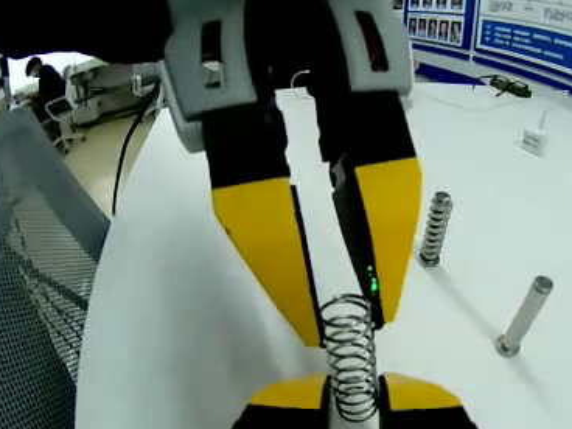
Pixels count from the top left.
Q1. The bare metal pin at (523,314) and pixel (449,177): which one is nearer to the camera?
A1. bare metal pin at (523,314)

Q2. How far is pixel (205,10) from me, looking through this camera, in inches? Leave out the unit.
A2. 3.5

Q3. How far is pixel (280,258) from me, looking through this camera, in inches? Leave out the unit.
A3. 3.2

